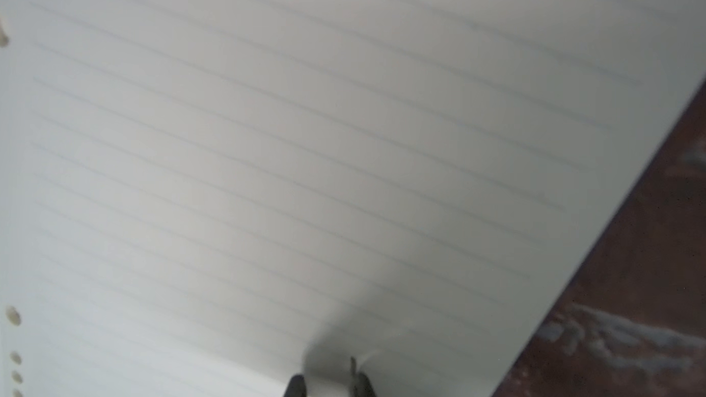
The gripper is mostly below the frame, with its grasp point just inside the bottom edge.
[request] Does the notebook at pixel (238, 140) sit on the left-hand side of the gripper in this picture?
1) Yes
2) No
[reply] 1)
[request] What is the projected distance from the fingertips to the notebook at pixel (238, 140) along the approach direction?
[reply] 1.5 centimetres
